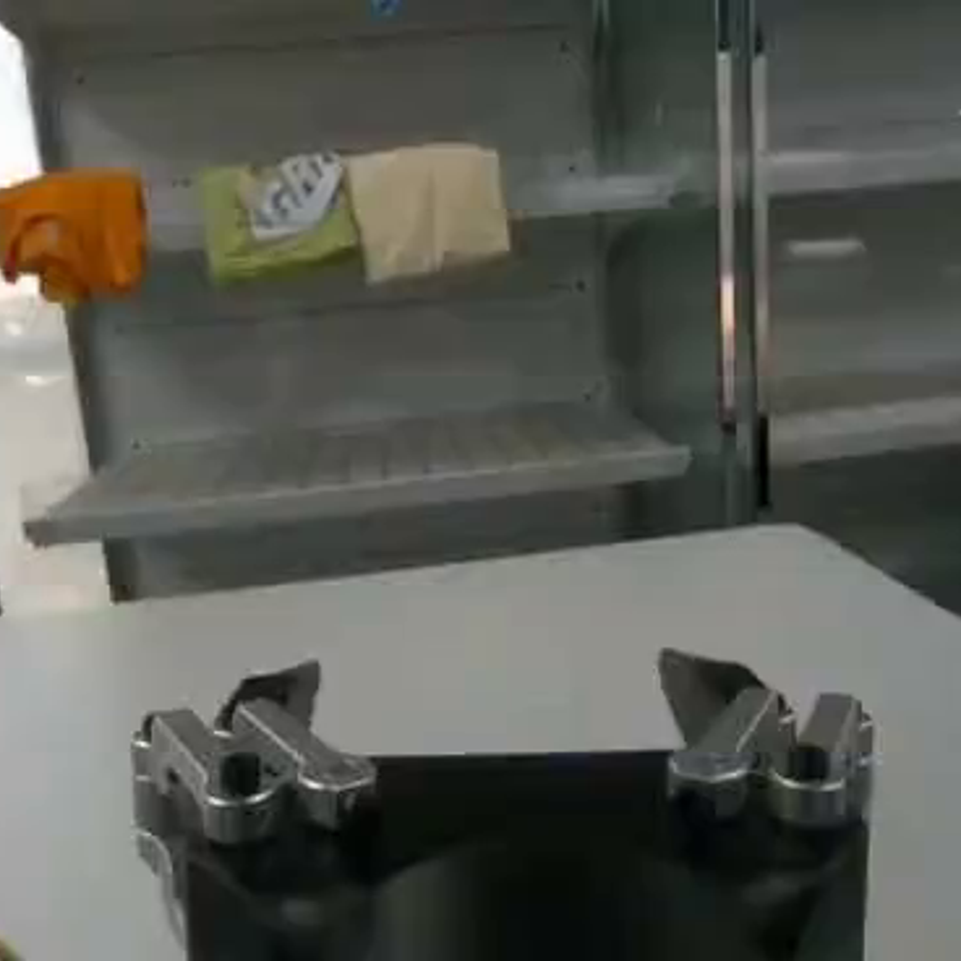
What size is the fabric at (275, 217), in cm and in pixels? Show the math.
True size ≈ 17.9 cm
Edges: (206, 228), (348, 207)
Size in pixels = √((348 − 206)² + (228 − 207)²) = 144 px
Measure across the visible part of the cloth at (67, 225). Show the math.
True size ≈ 15.4 cm
Edges: (67, 173), (67, 301)
Size in pixels = 301 − 173 = 128 px
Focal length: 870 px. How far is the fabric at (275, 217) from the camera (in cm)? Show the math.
Depth = focal length × true size / size in pixels = 870 × 17.9 / 144 = 108.1 cm
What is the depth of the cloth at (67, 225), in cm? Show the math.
Depth = focal length × true size / size in pixels = 870 × 15.4 / 128 = 104.7 cm
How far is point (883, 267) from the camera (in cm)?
153.2
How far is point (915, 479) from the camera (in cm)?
158.0
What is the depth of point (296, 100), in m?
1.426
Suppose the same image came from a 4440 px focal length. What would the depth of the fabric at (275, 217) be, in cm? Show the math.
Depth = focal length × true size / size in pixels = 4440 × 17.9 / 144 = 551.9 cm
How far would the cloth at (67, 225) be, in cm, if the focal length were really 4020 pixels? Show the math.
Depth = focal length × true size / size in pixels = 4020 × 15.4 / 128 = 483.7 cm
